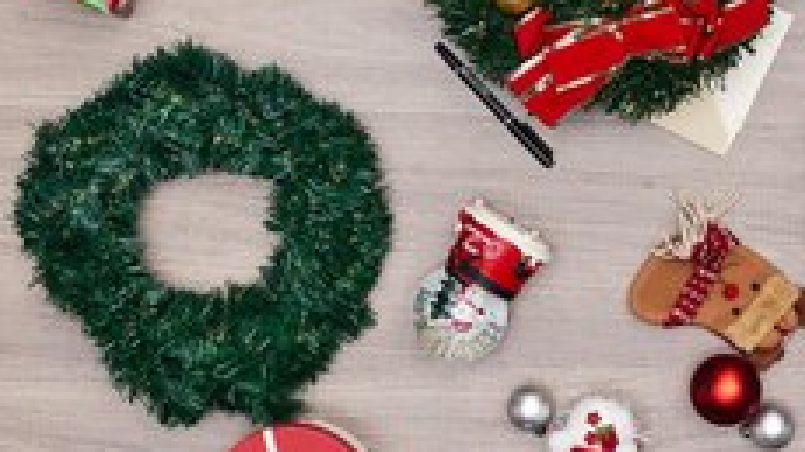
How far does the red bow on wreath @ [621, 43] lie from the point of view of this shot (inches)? ~55.4 inches
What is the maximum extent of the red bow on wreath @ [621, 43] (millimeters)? ~220 millimeters
